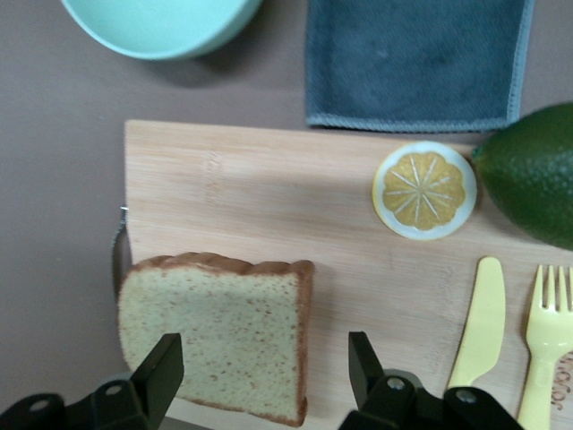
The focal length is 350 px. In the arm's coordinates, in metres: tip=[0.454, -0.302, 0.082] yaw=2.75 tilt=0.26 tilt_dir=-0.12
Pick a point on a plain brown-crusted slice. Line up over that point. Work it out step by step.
Plain brown-crusted slice: at (218, 335)
Spot straight below the gripper: (293, 293)
Gap right in the picture: about -0.054 m
Gap up in the picture: about -0.035 m
Picture right, in the arm's axes = (cos(yaw), sin(yaw)) = (cos(2.75), sin(2.75)) = (-0.924, 0.382)
Picture up, in the arm's axes = (-sin(yaw), cos(yaw)) = (-0.382, -0.924)
Move = gap right * picture right + gap up * picture up = -0.054 * (-0.924, 0.382) + (-0.035) * (-0.382, -0.924) = (0.063, 0.012) m
Goal = tip + move = (0.454, -0.302) + (0.063, 0.012) = (0.517, -0.290) m
Distance to move = sqrt(0.063^2 + 0.012^2) = 0.064 m
Lined up before the move (within 0.02 m)? 0.064 >= 0.02, so no
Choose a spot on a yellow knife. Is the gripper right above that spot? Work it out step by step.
Yellow knife: at (478, 322)
Spot straight below the gripper: (293, 293)
Gap right in the picture: about 0.113 m
Gap up in the picture: about -0.016 m
Picture right, in the arm's axes = (cos(yaw), sin(yaw)) = (cos(2.75), sin(2.75)) = (-0.924, 0.382)
Picture up, in the arm's axes = (-sin(yaw), cos(yaw)) = (-0.382, -0.924)
Move = gap right * picture right + gap up * picture up = 0.113 * (-0.924, 0.382) + (-0.016) * (-0.382, -0.924) = (-0.098, 0.058) m
Goal = tip + move = (0.454, -0.302) + (-0.098, 0.058) = (0.356, -0.244) m
Distance to move = sqrt((-0.098)^2 + 0.058^2) = 0.114 m
Lined up (within 0.02 m)? 0.114 >= 0.02, so no
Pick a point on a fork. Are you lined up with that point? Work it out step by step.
Fork: at (545, 331)
Spot straight below the gripper: (293, 293)
Gap right in the picture: about 0.147 m
Gap up in the picture: about -0.015 m
Picture right, in the arm's axes = (cos(yaw), sin(yaw)) = (cos(2.75), sin(2.75)) = (-0.924, 0.382)
Picture up, in the arm's axes = (-sin(yaw), cos(yaw)) = (-0.382, -0.924)
Move = gap right * picture right + gap up * picture up = 0.147 * (-0.924, 0.382) + (-0.015) * (-0.382, -0.924) = (-0.130, 0.070) m
Goal = tip + move = (0.454, -0.302) + (-0.130, 0.070) = (0.324, -0.232) m
Distance to move = sqrt((-0.130)^2 + 0.070^2) = 0.148 m
Lined up (within 0.02 m)? 0.148 >= 0.02, so no
